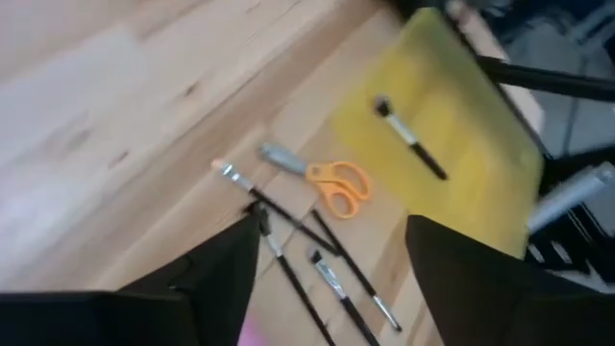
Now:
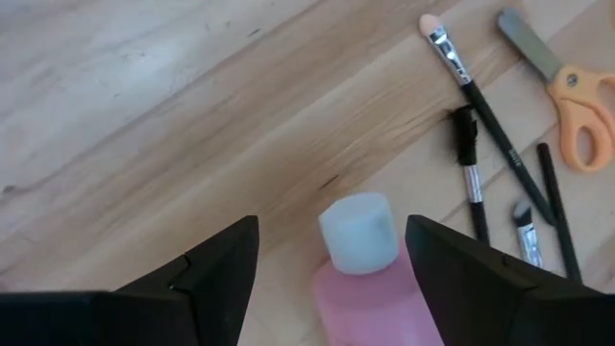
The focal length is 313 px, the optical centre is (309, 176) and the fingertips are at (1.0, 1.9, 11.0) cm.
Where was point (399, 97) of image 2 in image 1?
[210, 207]
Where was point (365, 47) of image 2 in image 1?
[181, 185]
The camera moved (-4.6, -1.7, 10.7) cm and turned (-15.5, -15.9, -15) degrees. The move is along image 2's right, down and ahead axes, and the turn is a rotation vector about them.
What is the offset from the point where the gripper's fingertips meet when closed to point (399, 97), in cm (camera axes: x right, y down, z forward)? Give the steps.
Match in image 1: (210, 207)
Lens distortion: small
Corrected for the turn = (210, 207) rotated by (15.5, 15.9, 15) degrees = (305, 108)
Disparity in x = 305 - 399 = -94 px
Pixels from centre = 305 - 309 = -4 px
Depth = (focal length * move right - pixels from centre * move ahead) / disparity = (313 * (-4.6) - (-4) * 10.7) / (-94) = (-1439.8 - (-42.8)) / (-94) = -1397 / (-94) = 14.9 cm
Right of the camera = (x - centre x) * depth / focal length = (399 - 309) * 14.9 / 313 = 4.3 cm
Down from the camera = (y - centre y) * depth / focal length = (97 - 176) * 14.9 / 313 = -3.8 cm
Offset = (right, down, depth) - fingertips = (4.3, -3.8, 14.9) - (1.0, 1.9, 11.0) = (3.3, -5.7, 3.9) cm
Between the fingers? no
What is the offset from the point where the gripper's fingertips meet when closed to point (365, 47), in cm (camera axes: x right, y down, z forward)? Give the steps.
Match in image 1: (181, 185)
Lens distortion: small
Corrected for the turn = (181, 185) rotated by (15.5, 15.9, 15) degrees = (284, 80)
Disparity in x = 284 - 365 = -81 px
Pixels from centre = 284 - 309 = -25 px
Depth = (focal length * move right - pixels from centre * move ahead) / disparity = (313 * (-4.6) - (-25) * 10.7) / (-81) = (-1439.8 - (-267.5)) / (-81) = -1172.3 / (-81) = 14.5 cm
Right of the camera = (x - centre x) * depth / focal length = (365 - 309) * 14.5 / 313 = 2.6 cm
Down from the camera = (y - centre y) * depth / focal length = (47 - 176) * 14.5 / 313 = -6.0 cm
Offset = (right, down, depth) - fingertips = (2.6, -6.0, 14.5) - (1.0, 1.9, 11.0) = (1.6, -7.9, 3.5) cm
Between the fingers? no
